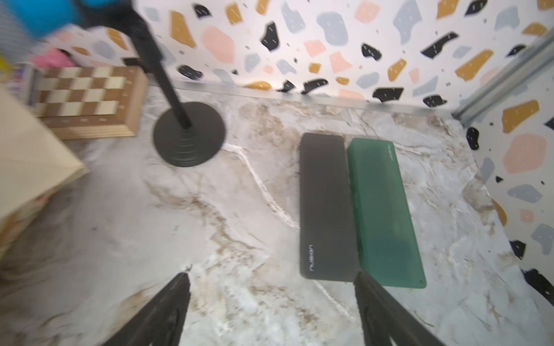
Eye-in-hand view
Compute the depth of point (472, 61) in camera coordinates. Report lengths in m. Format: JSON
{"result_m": 0.334}
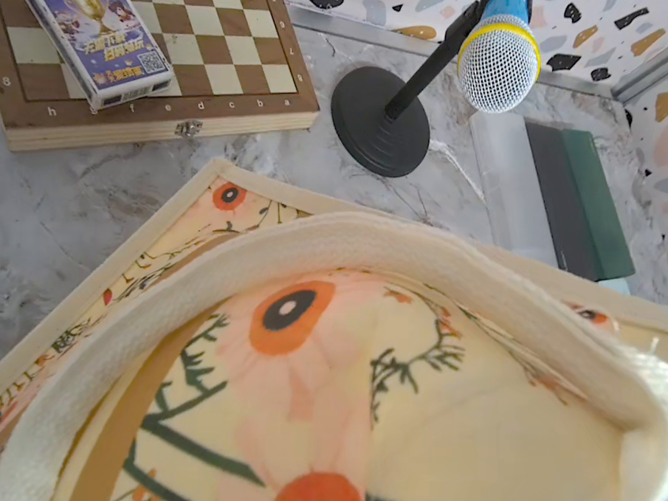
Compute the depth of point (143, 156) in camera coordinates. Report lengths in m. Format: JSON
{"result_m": 0.407}
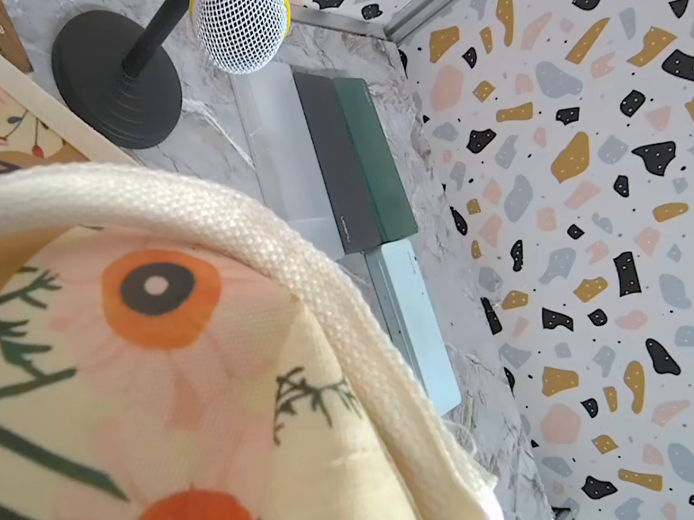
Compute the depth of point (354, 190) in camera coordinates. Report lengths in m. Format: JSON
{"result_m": 0.614}
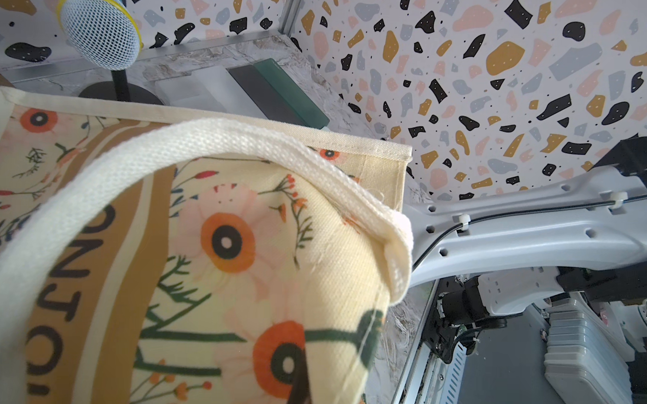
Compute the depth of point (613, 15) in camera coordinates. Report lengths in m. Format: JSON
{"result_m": 0.463}
